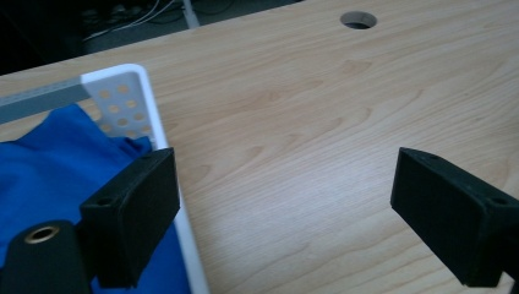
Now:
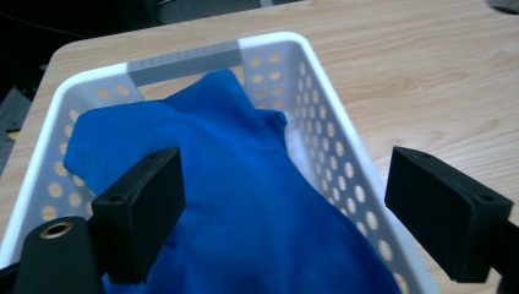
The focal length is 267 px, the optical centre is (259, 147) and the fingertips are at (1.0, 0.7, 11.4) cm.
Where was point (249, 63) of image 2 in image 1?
[97, 95]
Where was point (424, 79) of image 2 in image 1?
[285, 89]
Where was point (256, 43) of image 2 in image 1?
[98, 77]
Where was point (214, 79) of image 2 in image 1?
[61, 114]
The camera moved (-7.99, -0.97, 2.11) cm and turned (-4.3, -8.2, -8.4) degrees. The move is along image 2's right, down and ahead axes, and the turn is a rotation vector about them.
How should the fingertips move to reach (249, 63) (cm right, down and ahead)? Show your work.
Match in image 1: (97, 95)
Lens distortion: small
Without the rotation = (97, 95) rotated by (4.3, 8.2, 8.4) degrees = (153, 59)
Shift in x = 153 - 249 = -96 px
Pixels from centre = 153 - 259 = -106 px
Depth = (focal length × move right - pixels from centre × move ahead) / shift = (267 × (-7.99) - (-106) × 2.11) / (-96) = (-2133.33 - (-223.66)) / (-96) = -1909.67 / (-96) = 19.9 cm
Right of the camera = (x - centre x) × depth / focal length = (249 - 259) × 19.9 / 267 = -0.7 cm
Down from the camera = (y - centre y) × depth / focal length = (63 - 147) × 19.9 / 267 = -6.3 cm
Offset = (right, down, depth) - fingertips = (-0.7, -6.3, 19.9) - (1.0, 0.7, 11.4) = (-1.7, -7.0, 8.5) cm
Is that point where the fingertips would close? no
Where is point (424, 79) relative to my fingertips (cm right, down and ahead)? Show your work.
Match in image 1: (285, 89)
Lens distortion: small
Without the rotation = (285, 89) rotated by (4.3, 8.2, 8.4) degrees = (335, 73)
Shift in x = 335 - 424 = -89 px
Pixels from centre = 335 - 259 = 76 px
Depth = (focal length × move right - pixels from centre × move ahead) / shift = (267 × (-7.99) - 76 × 2.11) / (-89) = (-2133.33 - 160.36) / (-89) = -2293.69 / (-89) = 25.8 cm
Right of the camera ≈ 16.1 cm
Down from the camera ≈ -6.7 cm
Offset = (right, down, depth) - fingertips = (16.1, -6.7, 25.8) - (1.0, 0.7, 11.4) = (15.1, -7.4, 14.4) cm
Is that point where the fingertips would close? no
